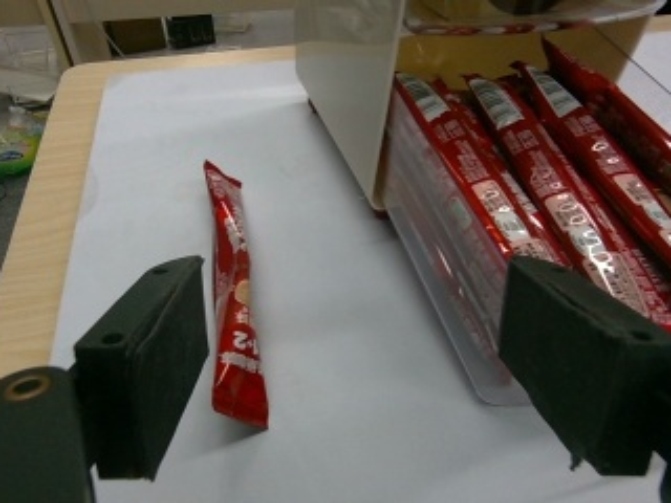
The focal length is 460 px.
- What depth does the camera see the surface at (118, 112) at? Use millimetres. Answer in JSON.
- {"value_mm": 327}
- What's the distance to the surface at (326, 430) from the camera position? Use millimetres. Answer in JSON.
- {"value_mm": 169}
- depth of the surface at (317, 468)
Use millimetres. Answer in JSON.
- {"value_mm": 159}
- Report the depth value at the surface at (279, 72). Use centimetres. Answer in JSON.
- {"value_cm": 38.2}
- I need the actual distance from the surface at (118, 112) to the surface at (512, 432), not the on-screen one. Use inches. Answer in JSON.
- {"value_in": 12.7}
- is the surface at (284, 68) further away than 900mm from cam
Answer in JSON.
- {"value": false}
